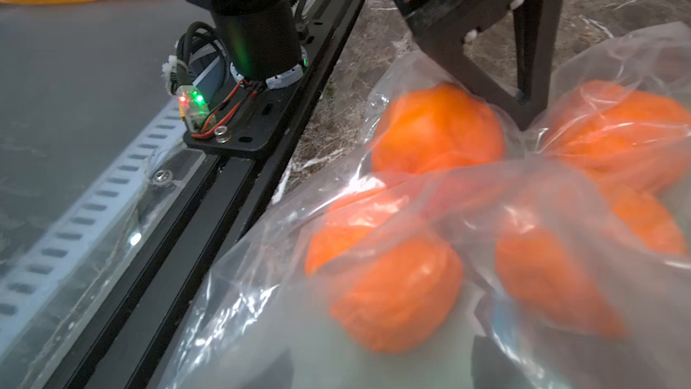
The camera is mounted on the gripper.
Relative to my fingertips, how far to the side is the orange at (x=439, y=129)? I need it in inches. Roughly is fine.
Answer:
Right: 1 in.
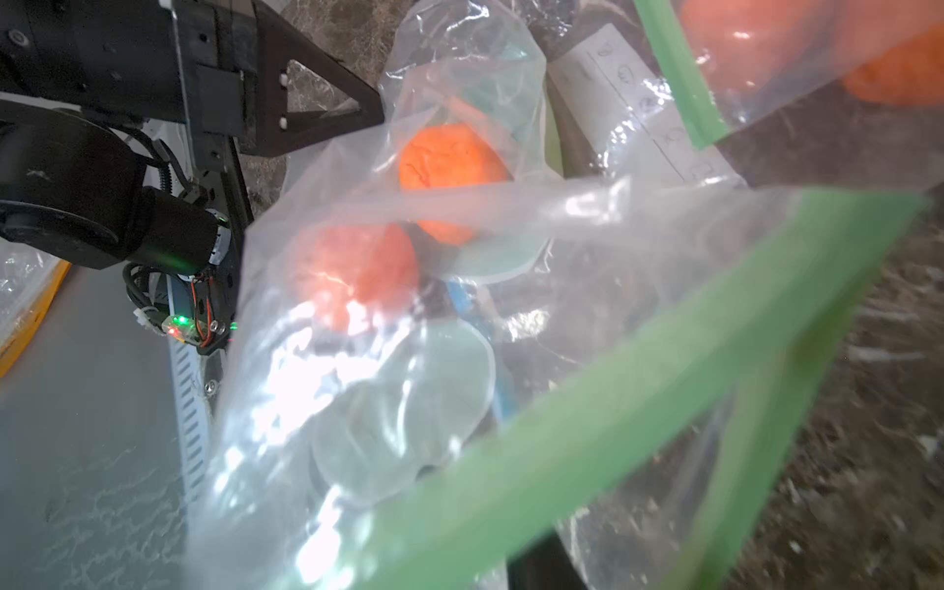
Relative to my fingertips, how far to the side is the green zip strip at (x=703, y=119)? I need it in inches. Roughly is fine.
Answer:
Right: 4 in.
